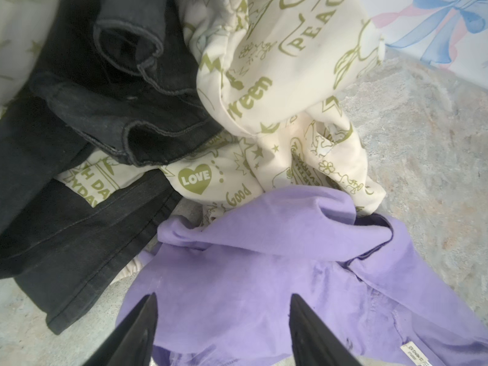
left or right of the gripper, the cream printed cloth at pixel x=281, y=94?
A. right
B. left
A
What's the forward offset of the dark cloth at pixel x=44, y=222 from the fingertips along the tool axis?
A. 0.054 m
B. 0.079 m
B
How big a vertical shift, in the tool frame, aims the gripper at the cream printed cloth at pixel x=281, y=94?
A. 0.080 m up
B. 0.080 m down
A
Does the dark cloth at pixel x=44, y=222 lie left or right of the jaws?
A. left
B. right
A
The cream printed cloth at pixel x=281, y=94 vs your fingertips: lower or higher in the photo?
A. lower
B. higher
B
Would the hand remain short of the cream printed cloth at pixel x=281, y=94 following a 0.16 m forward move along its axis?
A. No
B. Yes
A
